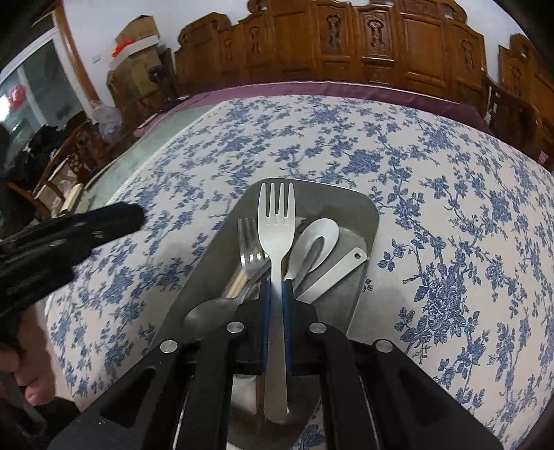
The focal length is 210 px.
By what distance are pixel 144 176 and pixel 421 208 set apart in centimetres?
50.8

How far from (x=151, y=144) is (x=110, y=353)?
0.585 metres

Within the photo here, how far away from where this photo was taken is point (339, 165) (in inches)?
10.86

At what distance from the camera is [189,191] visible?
314mm

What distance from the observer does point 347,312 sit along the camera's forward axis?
0.164 m

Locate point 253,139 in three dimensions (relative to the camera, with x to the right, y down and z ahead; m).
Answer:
(-0.041, -0.176, 0.369)

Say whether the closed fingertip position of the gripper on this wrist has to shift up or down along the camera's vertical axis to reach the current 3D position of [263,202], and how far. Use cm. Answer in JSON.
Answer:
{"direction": "up", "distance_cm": 6.0}

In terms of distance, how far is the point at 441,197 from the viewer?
0.682ft

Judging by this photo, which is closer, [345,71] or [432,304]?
[432,304]

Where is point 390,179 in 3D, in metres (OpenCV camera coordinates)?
(0.148, -0.070, 0.242)

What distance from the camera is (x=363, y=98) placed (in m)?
0.673

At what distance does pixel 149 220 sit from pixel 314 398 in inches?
12.81

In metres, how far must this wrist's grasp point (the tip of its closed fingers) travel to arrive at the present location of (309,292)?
0.040

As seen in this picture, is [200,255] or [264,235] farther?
[200,255]

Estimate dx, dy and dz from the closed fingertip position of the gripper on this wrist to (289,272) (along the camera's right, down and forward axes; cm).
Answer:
(1.2, -0.1, 6.3)

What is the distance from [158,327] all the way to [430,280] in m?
0.281

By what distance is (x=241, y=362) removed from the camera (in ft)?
0.215

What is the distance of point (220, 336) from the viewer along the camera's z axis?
7.2cm

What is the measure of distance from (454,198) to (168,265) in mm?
373

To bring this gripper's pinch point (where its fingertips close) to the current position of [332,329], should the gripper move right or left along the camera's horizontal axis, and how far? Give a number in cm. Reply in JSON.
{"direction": "right", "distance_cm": 2.1}

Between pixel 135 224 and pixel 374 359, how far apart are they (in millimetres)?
147

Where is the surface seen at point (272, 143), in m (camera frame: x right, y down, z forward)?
(-0.005, -0.154, 0.344)

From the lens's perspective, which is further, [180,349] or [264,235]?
[264,235]

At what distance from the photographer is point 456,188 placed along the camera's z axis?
210 mm

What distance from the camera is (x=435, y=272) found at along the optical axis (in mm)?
161

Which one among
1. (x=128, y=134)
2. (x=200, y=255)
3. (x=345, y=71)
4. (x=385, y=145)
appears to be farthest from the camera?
(x=128, y=134)

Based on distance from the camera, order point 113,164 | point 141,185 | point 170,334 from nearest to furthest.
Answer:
point 170,334, point 141,185, point 113,164
